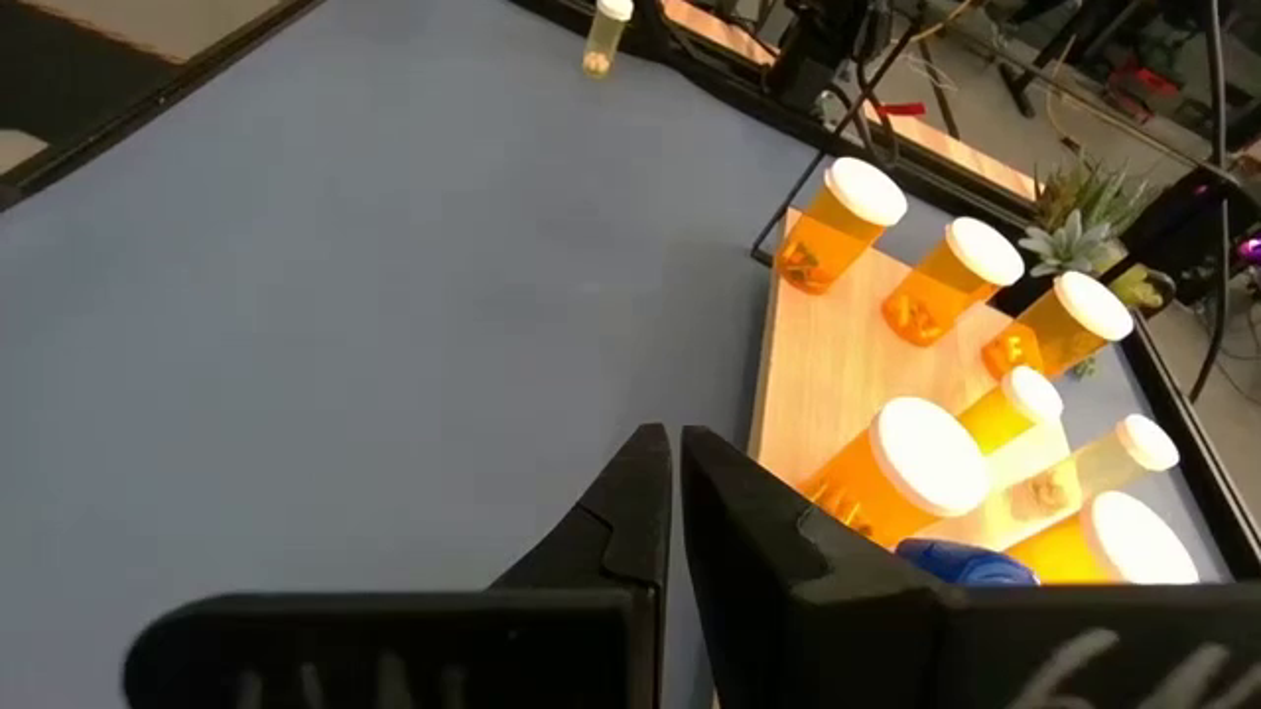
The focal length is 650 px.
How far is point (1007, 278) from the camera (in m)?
0.335
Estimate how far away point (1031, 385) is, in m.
0.288
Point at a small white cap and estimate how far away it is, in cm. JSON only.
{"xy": [930, 459], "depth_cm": 21.9}
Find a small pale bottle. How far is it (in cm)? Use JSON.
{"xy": [597, 42], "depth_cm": 50.1}
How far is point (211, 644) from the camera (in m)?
0.034
